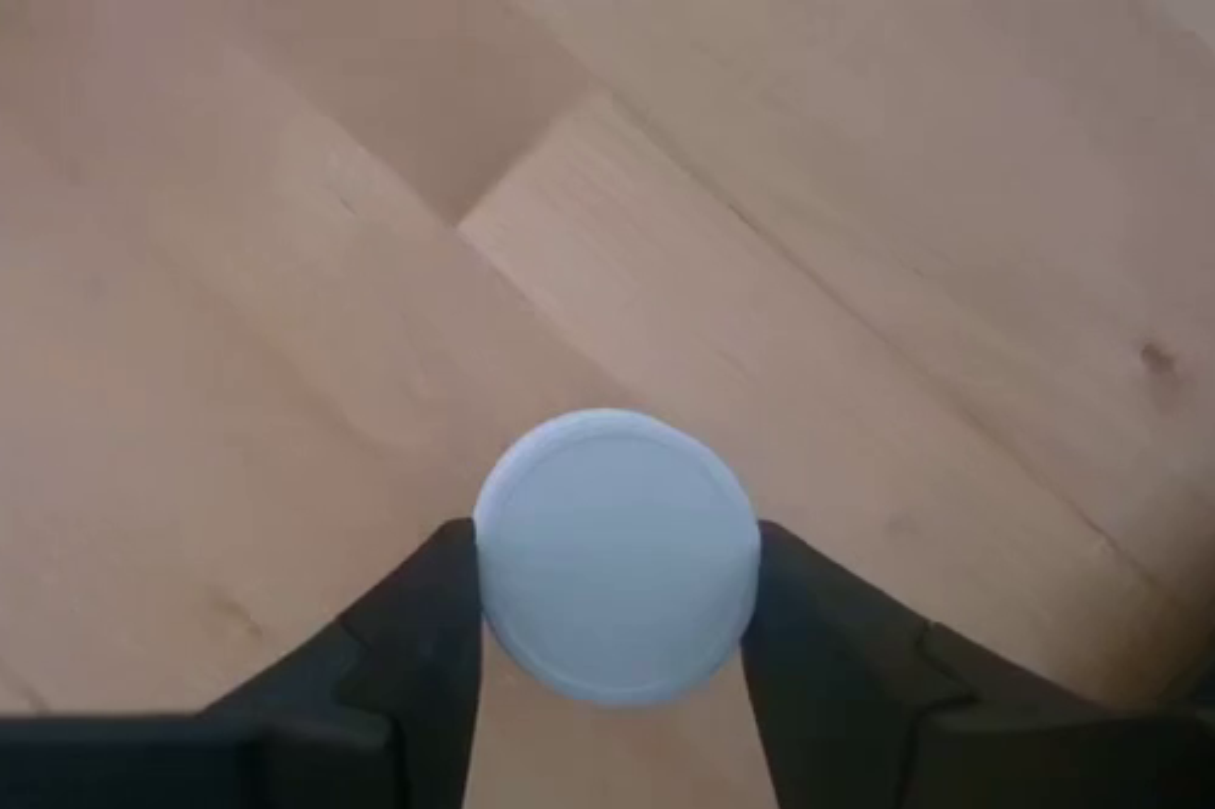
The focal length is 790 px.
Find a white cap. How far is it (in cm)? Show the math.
Location: (618, 538)
Edge pixels: (617, 411), (617, 703)
Span in the image = 703 - 411 = 292 px
Physical span ≈ 3.7 cm
Depth = focal length · physical span / span in the image = 790 · 3.7 / 292 = 10.0 cm
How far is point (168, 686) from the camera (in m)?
0.172
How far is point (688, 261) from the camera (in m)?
0.171
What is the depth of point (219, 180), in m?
0.175
